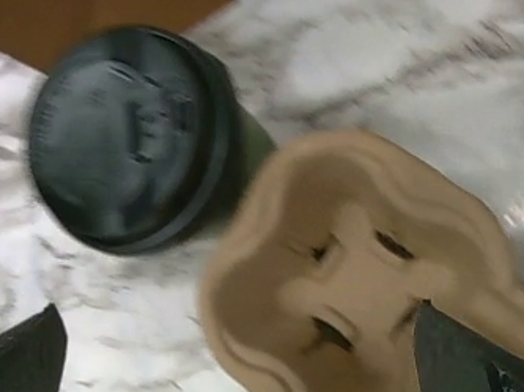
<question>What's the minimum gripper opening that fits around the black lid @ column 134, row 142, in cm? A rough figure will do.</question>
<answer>roughly 8 centimeters</answer>
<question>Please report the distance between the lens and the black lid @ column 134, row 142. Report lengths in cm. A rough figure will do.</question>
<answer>roughly 23 centimeters</answer>
